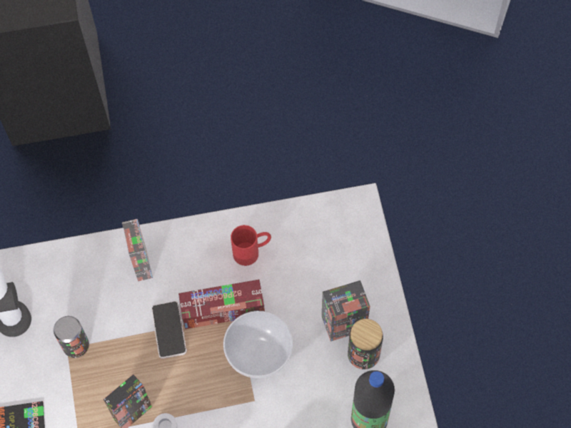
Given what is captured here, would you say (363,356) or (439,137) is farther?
(439,137)

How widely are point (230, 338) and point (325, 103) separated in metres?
1.55

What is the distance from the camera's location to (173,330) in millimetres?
2853

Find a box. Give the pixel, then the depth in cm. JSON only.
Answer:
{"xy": [220, 303], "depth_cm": 281.3}

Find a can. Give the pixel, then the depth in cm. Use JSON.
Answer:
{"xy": [71, 337], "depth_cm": 272.9}

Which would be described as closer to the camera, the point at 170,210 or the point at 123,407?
the point at 123,407

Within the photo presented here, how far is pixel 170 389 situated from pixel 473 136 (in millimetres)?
1749

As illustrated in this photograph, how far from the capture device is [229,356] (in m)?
2.79

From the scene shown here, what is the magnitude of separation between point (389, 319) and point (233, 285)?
0.39 m

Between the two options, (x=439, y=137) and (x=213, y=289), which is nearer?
(x=213, y=289)

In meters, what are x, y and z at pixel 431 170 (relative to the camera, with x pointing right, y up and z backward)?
(0.506, 0.150, -4.046)

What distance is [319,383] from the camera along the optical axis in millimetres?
2798

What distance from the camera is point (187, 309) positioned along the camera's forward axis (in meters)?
2.81

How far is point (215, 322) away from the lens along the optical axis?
2.85 meters

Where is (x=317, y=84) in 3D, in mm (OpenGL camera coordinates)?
(117, 466, -4206)

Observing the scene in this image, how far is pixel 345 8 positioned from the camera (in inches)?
171.20

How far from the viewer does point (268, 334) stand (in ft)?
9.33

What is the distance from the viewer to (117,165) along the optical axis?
407.4 cm

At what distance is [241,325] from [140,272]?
284mm
